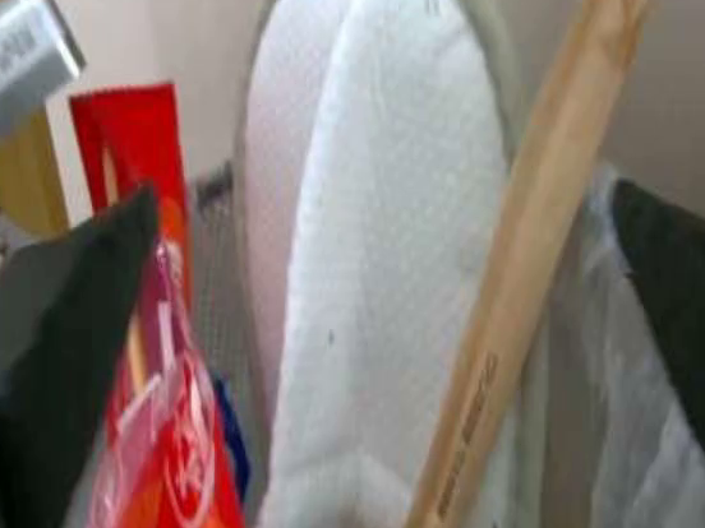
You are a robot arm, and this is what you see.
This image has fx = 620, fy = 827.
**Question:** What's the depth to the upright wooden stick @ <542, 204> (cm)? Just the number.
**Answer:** 11.8

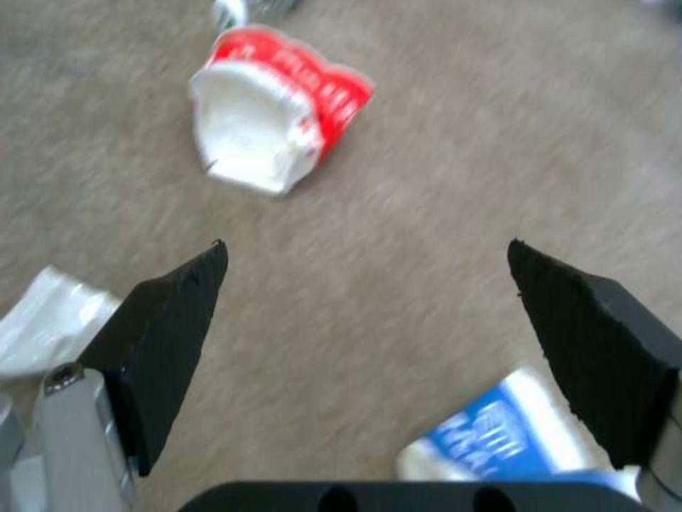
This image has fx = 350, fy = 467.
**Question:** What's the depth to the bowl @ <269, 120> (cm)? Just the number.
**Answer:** 26.9

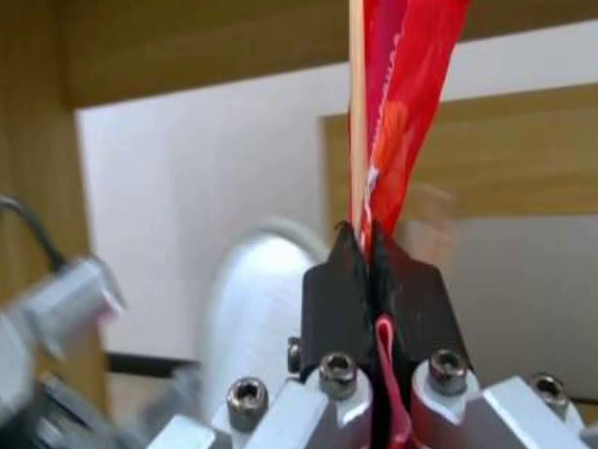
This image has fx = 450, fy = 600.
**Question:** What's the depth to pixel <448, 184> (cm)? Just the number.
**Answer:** 45.3

